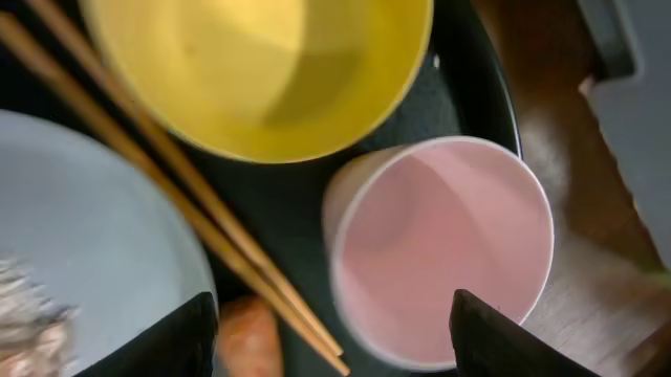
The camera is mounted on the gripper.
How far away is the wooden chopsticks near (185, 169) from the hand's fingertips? Approx. 11.1 cm.
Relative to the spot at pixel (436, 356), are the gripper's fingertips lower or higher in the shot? Higher.
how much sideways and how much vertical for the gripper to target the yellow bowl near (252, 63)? Left: 4.0 cm, then up: 5.5 cm.
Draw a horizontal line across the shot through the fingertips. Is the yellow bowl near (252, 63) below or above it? Above.
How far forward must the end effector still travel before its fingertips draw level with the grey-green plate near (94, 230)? Approx. 6.6 cm.
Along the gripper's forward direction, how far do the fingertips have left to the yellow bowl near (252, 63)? Approx. 10.5 cm.
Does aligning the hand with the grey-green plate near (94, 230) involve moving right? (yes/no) No.
